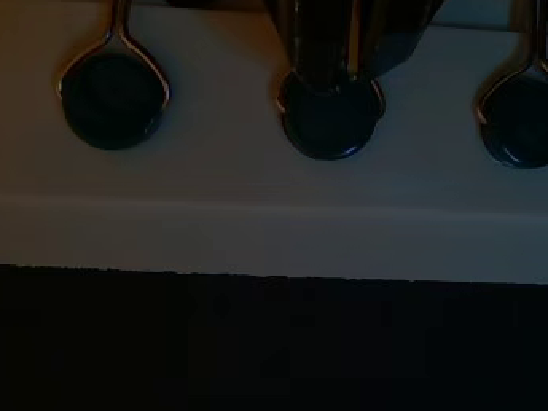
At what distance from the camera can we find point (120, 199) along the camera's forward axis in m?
0.125

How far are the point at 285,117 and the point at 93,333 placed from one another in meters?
0.058

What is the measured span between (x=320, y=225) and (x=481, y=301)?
3.8cm

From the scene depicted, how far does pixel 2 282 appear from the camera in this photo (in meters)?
0.127

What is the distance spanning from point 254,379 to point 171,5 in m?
0.077

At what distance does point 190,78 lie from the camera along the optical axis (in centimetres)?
12.1

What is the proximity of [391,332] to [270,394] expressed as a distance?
2.8 cm

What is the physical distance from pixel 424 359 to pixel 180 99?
0.242ft

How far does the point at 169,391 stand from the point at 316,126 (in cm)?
6.2

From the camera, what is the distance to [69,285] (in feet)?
0.419

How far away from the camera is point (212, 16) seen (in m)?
0.119

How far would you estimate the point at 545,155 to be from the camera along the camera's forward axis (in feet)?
0.413

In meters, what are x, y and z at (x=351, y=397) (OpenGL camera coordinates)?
(0.016, -0.040, -0.136)

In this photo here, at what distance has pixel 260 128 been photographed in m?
0.124

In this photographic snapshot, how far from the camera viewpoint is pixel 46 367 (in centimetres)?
13.0

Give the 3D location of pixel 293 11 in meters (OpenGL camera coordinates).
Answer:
(0.003, 0.025, -0.080)

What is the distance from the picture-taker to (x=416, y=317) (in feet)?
0.438

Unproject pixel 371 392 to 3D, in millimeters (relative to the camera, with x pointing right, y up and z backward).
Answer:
(21, -39, -136)
